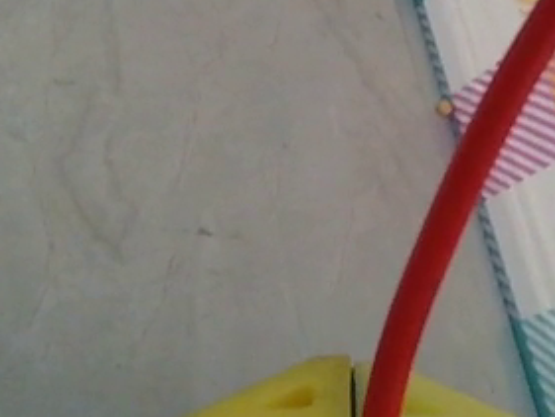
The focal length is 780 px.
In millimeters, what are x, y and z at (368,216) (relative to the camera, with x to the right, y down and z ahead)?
(58, 5, 498)

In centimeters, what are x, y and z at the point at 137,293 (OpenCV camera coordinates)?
(-7.1, 4.3, 41.4)

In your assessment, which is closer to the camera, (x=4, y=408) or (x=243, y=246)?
(x=4, y=408)

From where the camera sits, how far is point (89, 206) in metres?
0.418

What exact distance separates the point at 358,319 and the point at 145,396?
0.134 meters

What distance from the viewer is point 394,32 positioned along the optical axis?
0.572 metres

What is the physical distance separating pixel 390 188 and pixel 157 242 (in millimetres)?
166

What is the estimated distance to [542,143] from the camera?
51.3 cm

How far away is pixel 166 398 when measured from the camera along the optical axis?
15.80 inches

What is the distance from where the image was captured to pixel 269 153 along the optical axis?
482 mm

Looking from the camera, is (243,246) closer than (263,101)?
Yes

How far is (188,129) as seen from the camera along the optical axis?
0.462 meters

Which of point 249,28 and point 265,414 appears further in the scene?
point 249,28

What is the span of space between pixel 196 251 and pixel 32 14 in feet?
0.537

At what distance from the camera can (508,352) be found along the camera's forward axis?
0.525 m

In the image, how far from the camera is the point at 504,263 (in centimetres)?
54.7

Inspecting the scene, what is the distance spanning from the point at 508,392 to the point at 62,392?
27.9 centimetres

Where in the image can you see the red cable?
(552,30)
